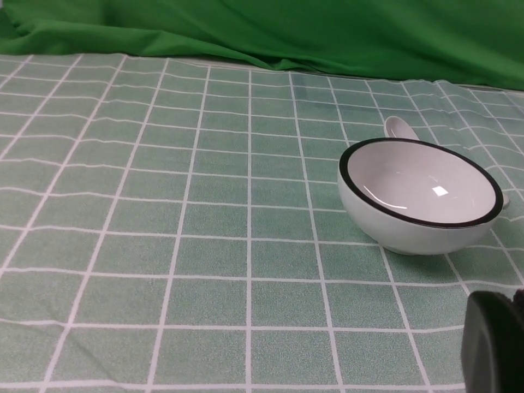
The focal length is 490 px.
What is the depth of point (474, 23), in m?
0.615
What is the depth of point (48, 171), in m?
0.371
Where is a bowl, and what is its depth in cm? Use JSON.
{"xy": [421, 198], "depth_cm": 37.3}
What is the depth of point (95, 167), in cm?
38.5
